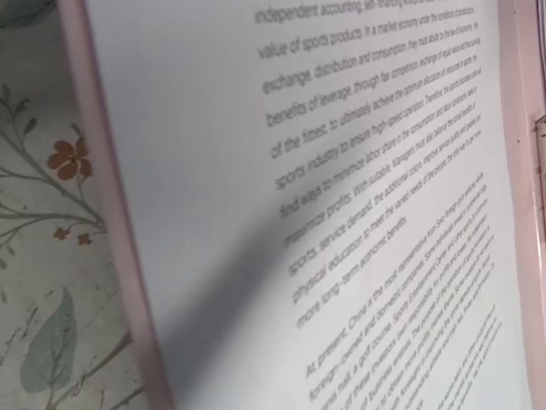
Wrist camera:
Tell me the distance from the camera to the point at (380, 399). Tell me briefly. 16.7 cm, roughly.
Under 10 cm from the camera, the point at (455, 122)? no
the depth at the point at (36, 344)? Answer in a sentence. It's 19.9 cm away.
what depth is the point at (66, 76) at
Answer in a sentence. Its depth is about 18.8 cm.
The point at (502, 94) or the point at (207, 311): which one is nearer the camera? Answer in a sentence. That would be the point at (207, 311).
